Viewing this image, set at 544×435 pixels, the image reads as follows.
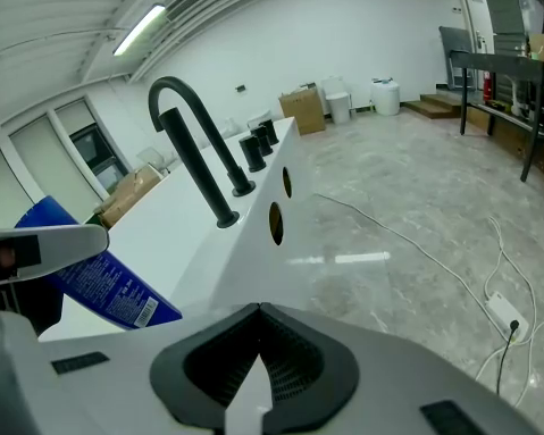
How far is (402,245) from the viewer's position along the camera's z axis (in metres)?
0.691

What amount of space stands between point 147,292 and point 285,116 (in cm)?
273.3

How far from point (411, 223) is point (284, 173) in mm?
739

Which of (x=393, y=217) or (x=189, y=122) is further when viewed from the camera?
(x=189, y=122)

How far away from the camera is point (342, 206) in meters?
1.041

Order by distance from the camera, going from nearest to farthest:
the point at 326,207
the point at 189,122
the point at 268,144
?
the point at 268,144
the point at 326,207
the point at 189,122

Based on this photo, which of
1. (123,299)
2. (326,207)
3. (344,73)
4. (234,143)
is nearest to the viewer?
(123,299)

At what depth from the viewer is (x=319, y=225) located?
0.982 metres

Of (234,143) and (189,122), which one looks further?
(189,122)

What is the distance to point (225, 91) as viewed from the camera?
2.883 m

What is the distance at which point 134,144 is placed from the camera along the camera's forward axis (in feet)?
9.374

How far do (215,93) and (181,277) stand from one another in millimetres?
3885

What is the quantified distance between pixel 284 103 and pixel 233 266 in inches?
103.78

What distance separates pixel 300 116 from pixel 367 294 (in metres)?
2.482

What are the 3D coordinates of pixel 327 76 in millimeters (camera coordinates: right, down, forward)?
(955, -2380, 2389)

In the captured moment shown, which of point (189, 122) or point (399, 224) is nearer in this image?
point (399, 224)

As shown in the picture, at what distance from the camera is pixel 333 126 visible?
2422 mm

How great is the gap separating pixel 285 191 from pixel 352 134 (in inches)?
77.32

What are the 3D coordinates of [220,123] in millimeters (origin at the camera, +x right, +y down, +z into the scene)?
(-1033, -1948, 3206)

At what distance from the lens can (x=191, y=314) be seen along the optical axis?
16.6 cm

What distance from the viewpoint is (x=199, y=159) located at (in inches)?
8.56

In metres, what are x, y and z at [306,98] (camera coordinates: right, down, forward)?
(0.495, -1.700, 2.167)

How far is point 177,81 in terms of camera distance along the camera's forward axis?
227 millimetres
